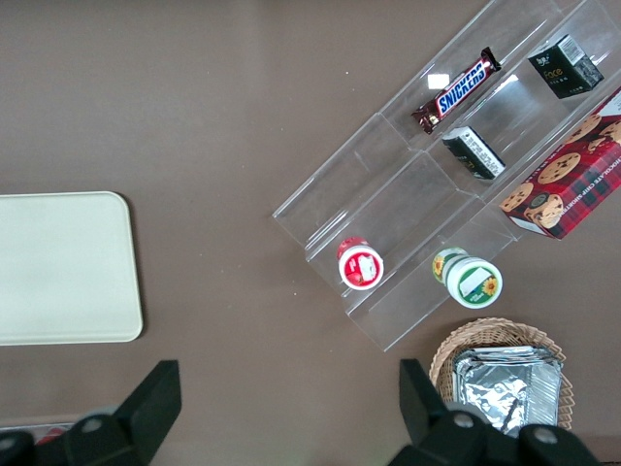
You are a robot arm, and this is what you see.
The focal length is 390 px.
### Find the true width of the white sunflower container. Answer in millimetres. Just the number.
47

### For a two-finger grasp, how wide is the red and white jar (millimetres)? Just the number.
63

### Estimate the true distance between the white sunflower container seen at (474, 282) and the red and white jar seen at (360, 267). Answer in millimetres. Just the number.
116

